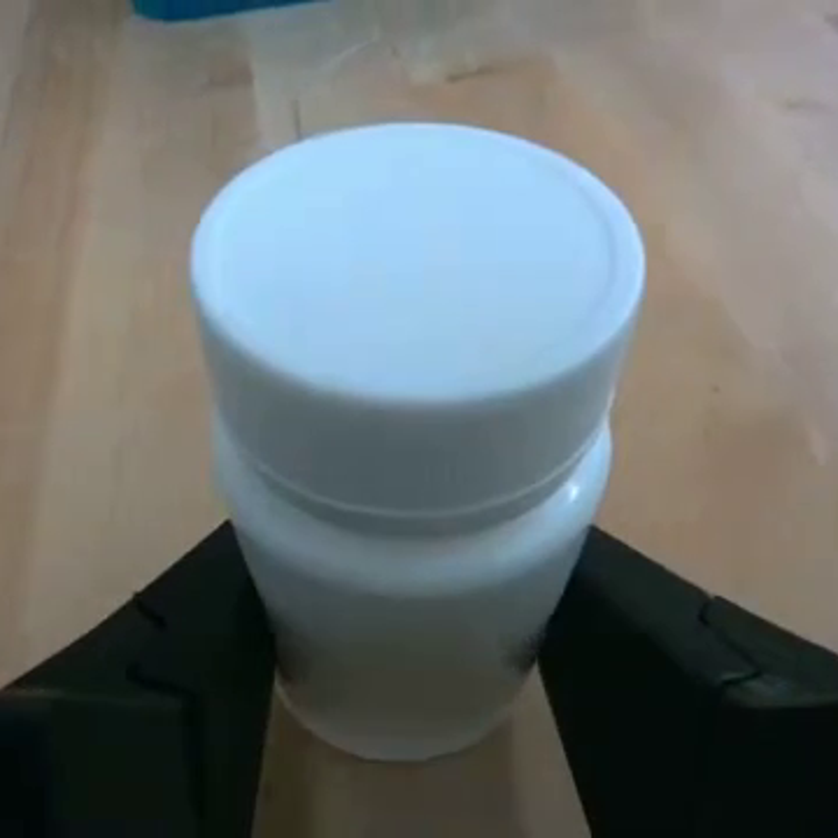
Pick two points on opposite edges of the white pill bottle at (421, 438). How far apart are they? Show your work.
Actual size ≈ 3.5 cm
Edges: (214, 464), (607, 416)
Size in pixels = √((607 - 214)² + (464 - 416)²) = 396 px
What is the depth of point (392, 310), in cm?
5.7
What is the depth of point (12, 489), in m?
0.136
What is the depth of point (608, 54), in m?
0.226
